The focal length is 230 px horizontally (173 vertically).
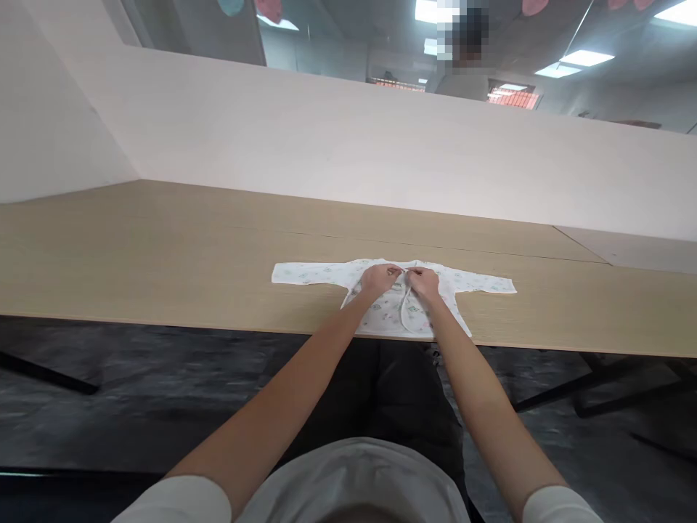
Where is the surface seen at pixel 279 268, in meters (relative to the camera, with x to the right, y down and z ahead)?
(-0.148, 0.020, 0.561)

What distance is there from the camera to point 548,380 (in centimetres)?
96.6

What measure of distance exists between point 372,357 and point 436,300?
0.312m

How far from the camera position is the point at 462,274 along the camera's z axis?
543mm

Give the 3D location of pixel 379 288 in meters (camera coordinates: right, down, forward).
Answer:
(0.063, 0.070, 0.454)

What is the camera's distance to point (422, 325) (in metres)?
0.403

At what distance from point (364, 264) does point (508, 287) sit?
0.375m

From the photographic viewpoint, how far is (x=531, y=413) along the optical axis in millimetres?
852

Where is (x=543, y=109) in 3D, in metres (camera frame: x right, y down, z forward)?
(2.851, -2.994, 2.795)

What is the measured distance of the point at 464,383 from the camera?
0.279 m

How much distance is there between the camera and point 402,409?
44.8 centimetres

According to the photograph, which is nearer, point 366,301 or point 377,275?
point 366,301

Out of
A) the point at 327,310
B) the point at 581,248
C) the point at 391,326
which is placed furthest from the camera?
the point at 581,248

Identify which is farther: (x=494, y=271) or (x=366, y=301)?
(x=494, y=271)

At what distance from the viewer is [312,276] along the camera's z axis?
0.538 m

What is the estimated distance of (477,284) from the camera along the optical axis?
19.92 inches

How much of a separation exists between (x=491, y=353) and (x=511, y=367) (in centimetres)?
12.6

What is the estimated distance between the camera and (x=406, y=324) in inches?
15.80

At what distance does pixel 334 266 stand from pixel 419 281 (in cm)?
21.5

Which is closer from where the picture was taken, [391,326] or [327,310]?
[391,326]

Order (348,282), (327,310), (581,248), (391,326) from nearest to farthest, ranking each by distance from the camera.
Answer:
(391,326) → (327,310) → (348,282) → (581,248)

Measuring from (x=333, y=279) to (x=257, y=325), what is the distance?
0.179m

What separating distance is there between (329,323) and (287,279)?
8.59 inches
